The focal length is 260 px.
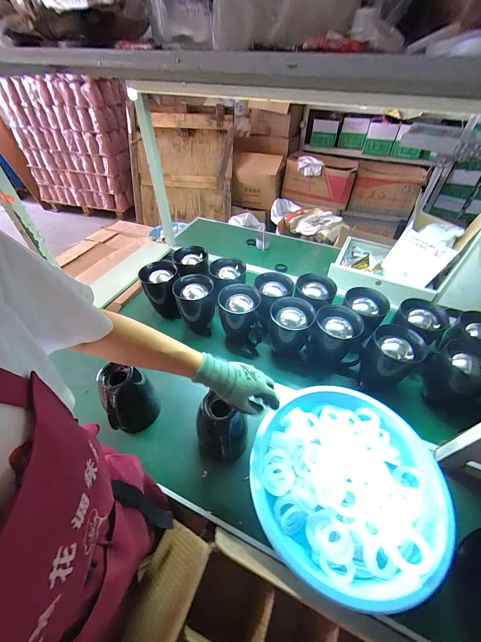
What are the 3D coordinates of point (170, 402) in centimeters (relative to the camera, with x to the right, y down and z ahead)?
(-19.9, 23.2, 74.3)

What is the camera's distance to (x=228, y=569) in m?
0.561

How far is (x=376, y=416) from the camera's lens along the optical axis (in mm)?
615

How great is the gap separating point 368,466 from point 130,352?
0.543 m

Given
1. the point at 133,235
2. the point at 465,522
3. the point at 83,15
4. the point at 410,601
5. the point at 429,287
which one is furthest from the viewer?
the point at 133,235

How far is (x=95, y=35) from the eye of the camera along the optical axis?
1.508 feet

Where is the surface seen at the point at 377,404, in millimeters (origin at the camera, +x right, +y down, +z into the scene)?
(327, 199, 622)

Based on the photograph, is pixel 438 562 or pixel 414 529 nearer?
pixel 438 562

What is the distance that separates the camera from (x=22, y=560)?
0.196 m

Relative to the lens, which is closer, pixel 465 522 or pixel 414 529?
pixel 414 529

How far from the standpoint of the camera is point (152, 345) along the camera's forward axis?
1.384 feet

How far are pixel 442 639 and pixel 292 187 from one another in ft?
9.471

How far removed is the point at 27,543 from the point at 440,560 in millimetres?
581

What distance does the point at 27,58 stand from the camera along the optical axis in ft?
1.575

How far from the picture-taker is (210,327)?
0.937 m

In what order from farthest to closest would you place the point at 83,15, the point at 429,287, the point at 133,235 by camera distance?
the point at 133,235 → the point at 429,287 → the point at 83,15

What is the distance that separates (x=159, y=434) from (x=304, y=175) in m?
2.603

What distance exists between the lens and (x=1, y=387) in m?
0.195

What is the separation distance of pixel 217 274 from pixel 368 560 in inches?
32.40

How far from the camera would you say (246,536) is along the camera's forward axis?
0.547 meters

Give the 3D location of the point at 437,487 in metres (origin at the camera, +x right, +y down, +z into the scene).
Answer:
(0.385, 0.326, 0.509)

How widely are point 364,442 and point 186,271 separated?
0.732m
